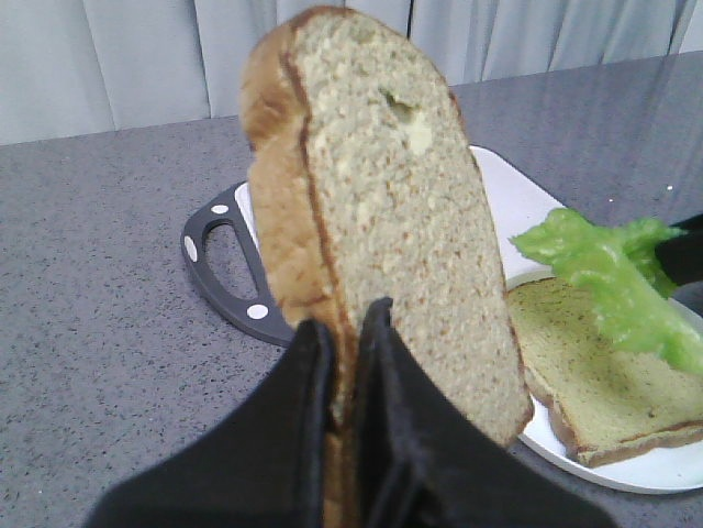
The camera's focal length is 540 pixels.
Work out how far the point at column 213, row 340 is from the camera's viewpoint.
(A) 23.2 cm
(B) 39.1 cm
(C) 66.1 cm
B

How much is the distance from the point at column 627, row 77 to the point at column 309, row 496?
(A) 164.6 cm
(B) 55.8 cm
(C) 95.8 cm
C

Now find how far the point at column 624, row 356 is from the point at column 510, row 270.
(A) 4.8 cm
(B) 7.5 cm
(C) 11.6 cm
C

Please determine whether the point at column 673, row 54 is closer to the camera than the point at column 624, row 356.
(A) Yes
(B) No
B

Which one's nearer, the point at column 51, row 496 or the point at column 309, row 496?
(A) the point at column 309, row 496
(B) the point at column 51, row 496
A

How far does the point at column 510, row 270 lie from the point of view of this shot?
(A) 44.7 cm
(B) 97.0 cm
A

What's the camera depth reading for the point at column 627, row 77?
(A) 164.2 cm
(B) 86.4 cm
B

